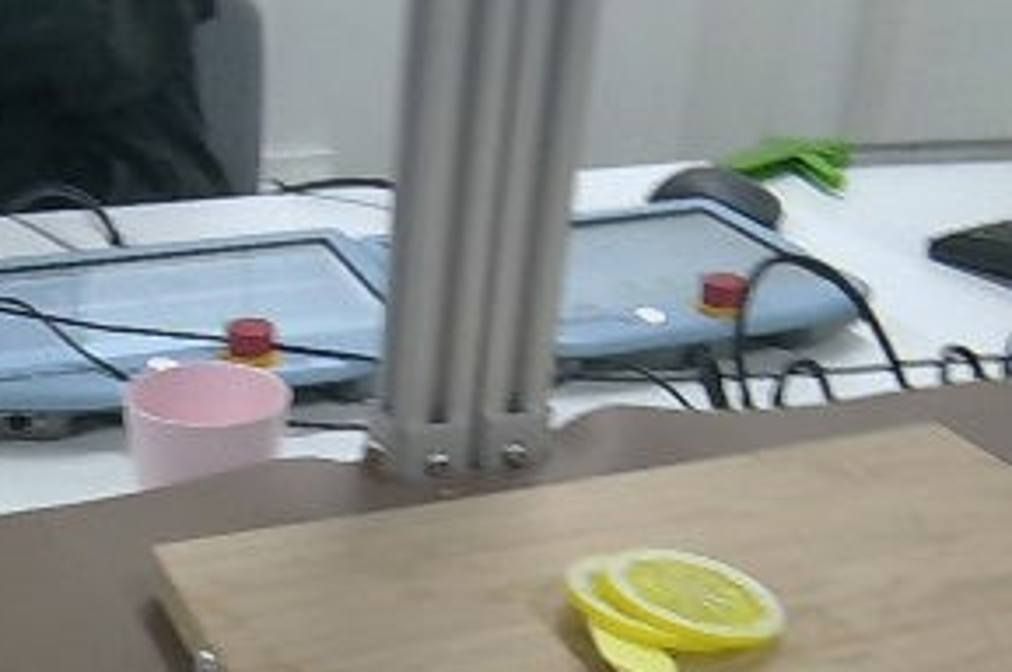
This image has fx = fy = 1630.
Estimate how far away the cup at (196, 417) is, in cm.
76.1
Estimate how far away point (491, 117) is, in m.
0.56
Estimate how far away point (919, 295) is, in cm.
115.0
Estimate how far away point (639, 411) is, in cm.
68.0
